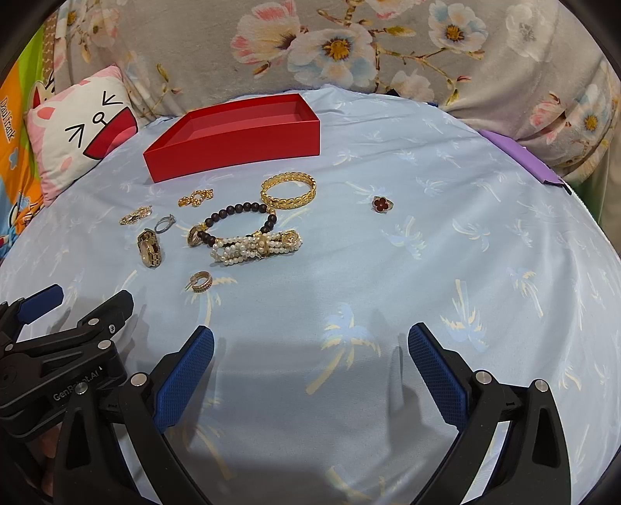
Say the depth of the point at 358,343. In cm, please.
The camera is 13.0 centimeters from the point at 358,343.
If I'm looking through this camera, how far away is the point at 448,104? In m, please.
Estimated at 0.478 meters.
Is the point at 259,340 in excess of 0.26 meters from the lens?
Nope
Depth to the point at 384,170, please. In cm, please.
27.1 centimeters from the camera.
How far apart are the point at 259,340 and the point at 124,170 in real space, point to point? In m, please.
0.447 meters
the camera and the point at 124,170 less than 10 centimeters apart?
Nope
